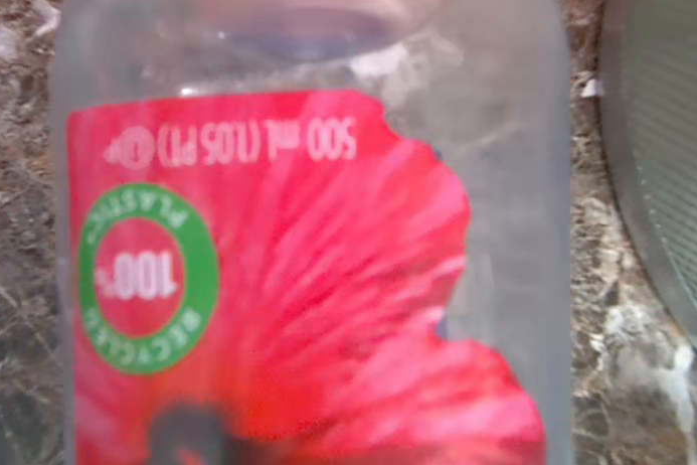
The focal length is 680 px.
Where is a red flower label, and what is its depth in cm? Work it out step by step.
Location: (315, 453)
Edge pixels: (76, 458), (543, 453)
Size in pixels = sqrt((543 - 76)^2 + (458 - 453)^2) = 467 px
True size: about 4.2 cm
Depth = focal length * true size / size in pixels = 680 * 4.2 / 467 = 6.1 cm
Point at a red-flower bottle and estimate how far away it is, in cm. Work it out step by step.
Location: (308, 84)
Edge pixels: (69, 373), (568, 368)
Size in pixels = sqrt((568 - 69)^2 + (373 - 368)^2) = 499 px
True size: about 4.7 cm
Depth = focal length * true size / size in pixels = 680 * 4.7 / 499 = 6.4 cm
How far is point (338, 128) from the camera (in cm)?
5.9
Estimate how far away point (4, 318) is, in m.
0.18
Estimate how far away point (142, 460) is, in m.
0.06
